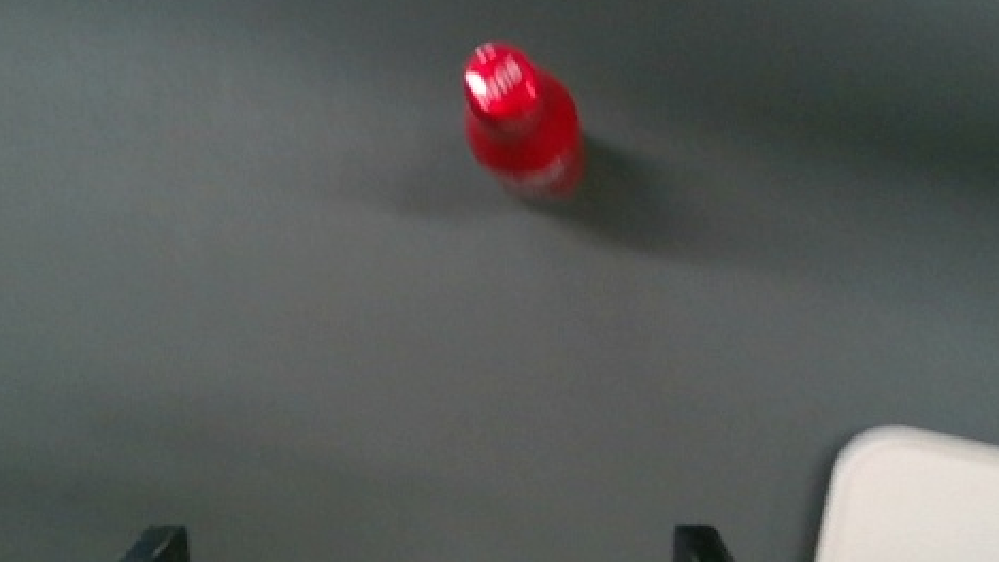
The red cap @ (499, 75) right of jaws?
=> Yes
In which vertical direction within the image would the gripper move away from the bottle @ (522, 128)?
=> Down
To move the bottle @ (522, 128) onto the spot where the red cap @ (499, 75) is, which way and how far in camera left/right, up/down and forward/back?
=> Left 1.0 cm, up 1.7 cm, back 1.6 cm
